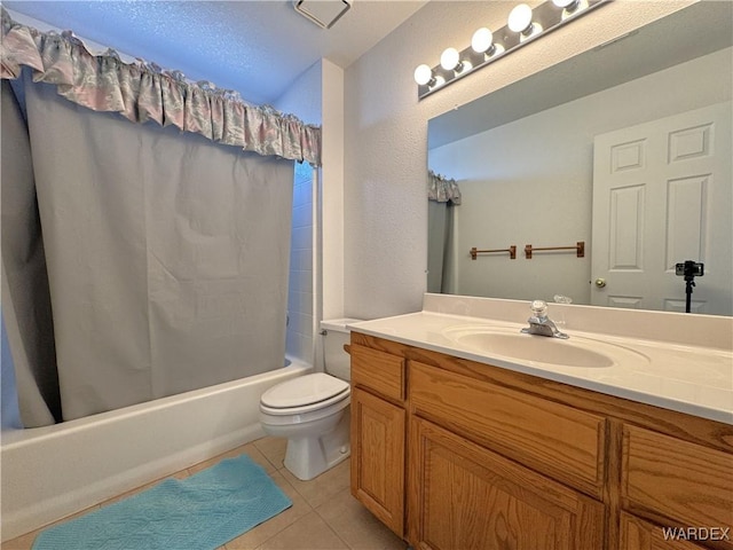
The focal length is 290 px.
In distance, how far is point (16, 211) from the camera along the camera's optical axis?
1.15 meters

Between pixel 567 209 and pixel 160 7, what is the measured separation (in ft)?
6.84

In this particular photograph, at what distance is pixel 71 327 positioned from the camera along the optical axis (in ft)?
4.03

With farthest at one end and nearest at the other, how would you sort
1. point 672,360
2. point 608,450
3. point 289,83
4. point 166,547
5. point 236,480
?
point 289,83 > point 236,480 > point 166,547 > point 672,360 > point 608,450

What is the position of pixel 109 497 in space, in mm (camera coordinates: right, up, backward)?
(-1109, -961, -1259)

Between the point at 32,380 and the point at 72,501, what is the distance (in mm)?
516

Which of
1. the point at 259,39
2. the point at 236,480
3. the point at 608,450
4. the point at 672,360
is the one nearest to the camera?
the point at 608,450

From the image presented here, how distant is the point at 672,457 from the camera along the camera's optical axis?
498mm

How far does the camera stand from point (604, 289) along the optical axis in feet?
3.23

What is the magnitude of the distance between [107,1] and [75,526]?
229 cm

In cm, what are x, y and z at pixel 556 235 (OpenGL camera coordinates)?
(71, 15, -110)

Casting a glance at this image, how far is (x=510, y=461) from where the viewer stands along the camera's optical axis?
0.70 m

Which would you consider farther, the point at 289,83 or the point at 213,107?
the point at 289,83

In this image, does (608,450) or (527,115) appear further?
(527,115)

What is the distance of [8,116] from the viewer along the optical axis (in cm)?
112

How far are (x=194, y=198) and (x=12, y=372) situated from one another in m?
1.08

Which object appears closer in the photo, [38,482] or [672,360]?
[672,360]

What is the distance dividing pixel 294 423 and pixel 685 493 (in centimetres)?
119

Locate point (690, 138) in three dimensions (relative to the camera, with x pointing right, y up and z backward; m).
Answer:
(0.93, 0.39, -0.84)

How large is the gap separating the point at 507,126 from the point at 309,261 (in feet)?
4.29

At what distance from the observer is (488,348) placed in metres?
1.04

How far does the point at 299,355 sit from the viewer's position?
2041mm

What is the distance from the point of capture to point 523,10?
107 cm
